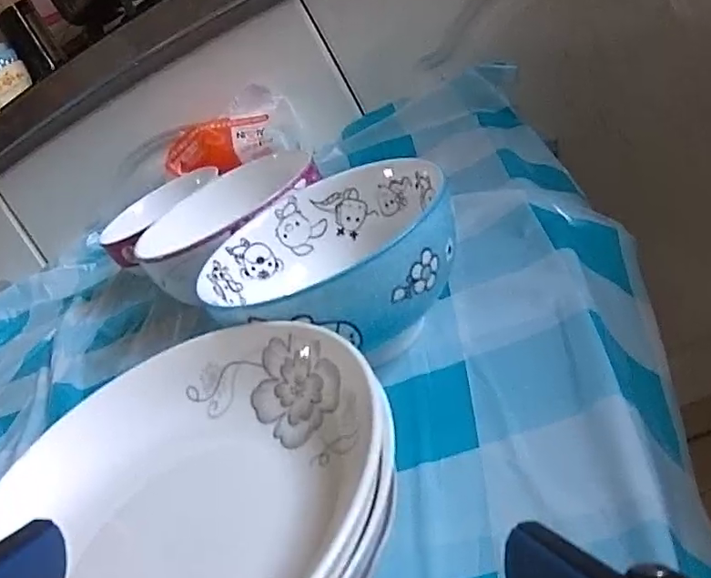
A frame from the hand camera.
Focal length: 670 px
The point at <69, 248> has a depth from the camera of 67.4 cm.
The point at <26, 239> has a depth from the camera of 69.0 cm.
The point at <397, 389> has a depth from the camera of 26.7 cm.
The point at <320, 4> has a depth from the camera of 56.4 cm.
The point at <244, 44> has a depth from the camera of 58.4 cm.
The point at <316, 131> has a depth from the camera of 62.2 cm.
